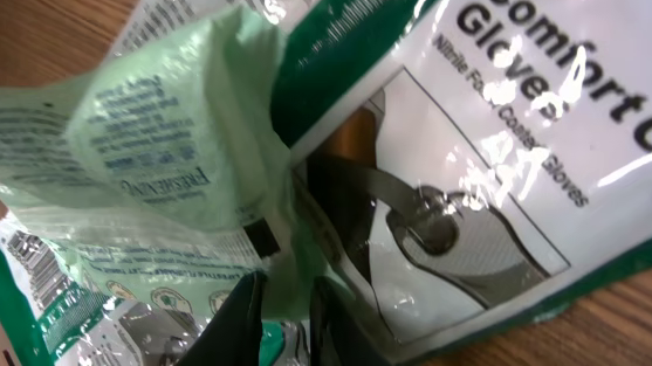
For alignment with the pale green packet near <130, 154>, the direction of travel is left.
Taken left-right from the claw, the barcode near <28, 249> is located 11.4 centimetres left.
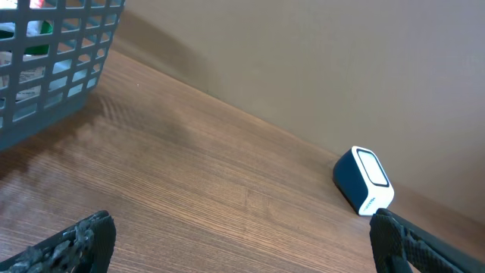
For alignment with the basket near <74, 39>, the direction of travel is left.
